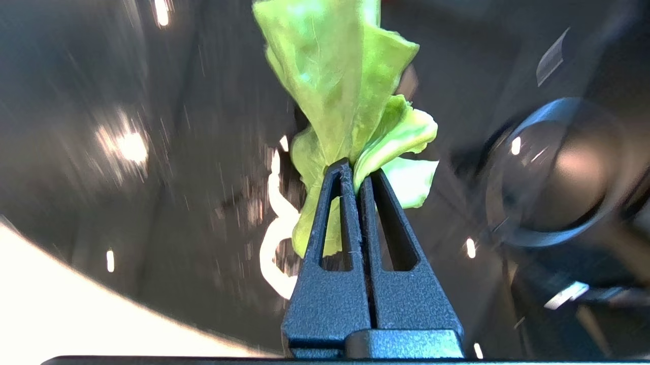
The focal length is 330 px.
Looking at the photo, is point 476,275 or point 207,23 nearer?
point 207,23

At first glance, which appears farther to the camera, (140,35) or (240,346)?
(240,346)

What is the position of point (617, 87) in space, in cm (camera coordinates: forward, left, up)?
(20.9, -18.5, 6.3)

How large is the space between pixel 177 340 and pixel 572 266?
29.2 centimetres

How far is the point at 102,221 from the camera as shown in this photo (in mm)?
219

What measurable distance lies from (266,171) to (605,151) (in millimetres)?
224

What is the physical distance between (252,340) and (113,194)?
0.140 metres

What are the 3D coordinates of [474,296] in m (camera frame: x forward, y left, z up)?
(0.248, -0.111, -0.083)

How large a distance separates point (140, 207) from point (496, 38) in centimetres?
25.1

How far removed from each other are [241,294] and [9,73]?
0.202m

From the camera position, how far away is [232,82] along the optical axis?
20.3 centimetres

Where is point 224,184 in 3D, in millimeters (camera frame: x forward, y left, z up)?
(216, 67, 2)

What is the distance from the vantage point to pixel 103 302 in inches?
9.18

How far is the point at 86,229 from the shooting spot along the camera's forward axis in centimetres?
22.0

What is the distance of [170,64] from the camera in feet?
0.652

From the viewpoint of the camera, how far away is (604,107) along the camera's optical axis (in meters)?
0.211

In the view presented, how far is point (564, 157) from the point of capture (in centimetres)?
21.7

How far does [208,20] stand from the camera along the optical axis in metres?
0.195

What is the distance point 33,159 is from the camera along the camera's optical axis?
21.1cm

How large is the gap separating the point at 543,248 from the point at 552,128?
0.087m
